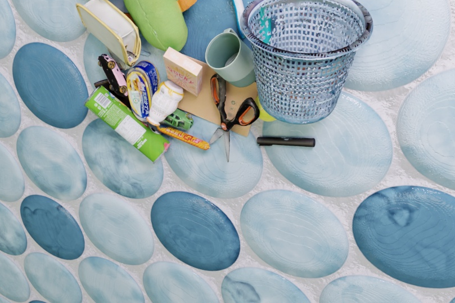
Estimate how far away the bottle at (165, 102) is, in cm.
122.0
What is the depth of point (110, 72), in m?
1.25
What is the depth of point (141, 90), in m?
1.24
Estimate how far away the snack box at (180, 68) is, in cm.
113.3
